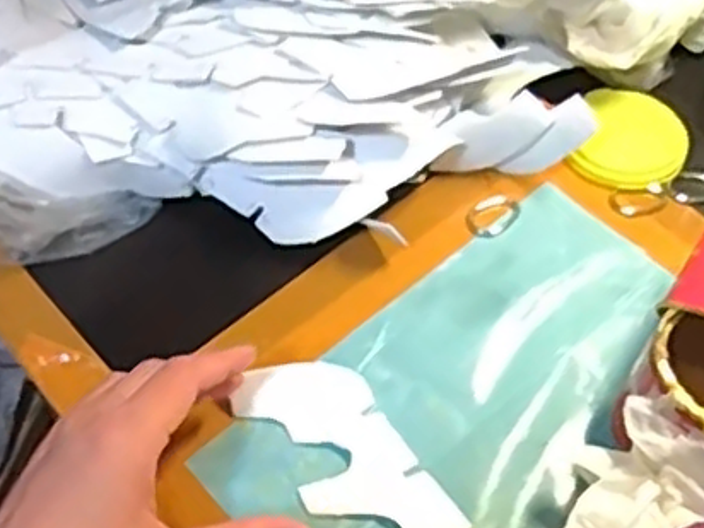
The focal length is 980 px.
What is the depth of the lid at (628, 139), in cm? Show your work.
Endpoints: (568, 156), (687, 156)
Actual size ≈ 6.6 cm
Size in pixels = 687 - 568 = 119 px
Depth = focal length * actual size / size in pixels = 980 * 6.6 / 119 = 54.4 cm
